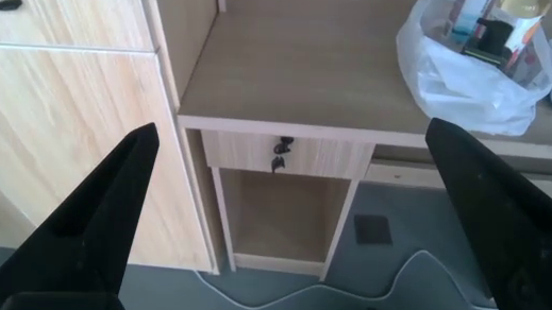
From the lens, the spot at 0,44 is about 16 inches away.
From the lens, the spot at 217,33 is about 24 inches away.
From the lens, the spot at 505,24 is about 18 inches away.
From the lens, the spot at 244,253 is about 34 inches away.
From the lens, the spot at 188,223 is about 28 inches away.
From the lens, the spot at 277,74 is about 21 inches away.
